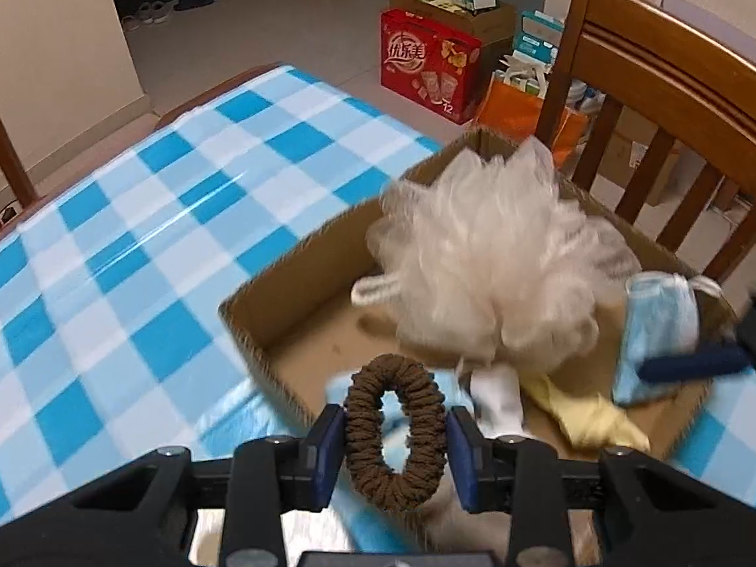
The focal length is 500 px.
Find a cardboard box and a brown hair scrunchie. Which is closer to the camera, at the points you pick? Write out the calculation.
Cardboard box: at (430, 62), depth ≈ 164.1 cm
Brown hair scrunchie: at (393, 493), depth ≈ 14.7 cm
Compare the depths: 14.7 < 164.1
Closer: brown hair scrunchie
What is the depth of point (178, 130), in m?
0.516
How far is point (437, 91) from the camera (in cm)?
171.8
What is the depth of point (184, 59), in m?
2.133
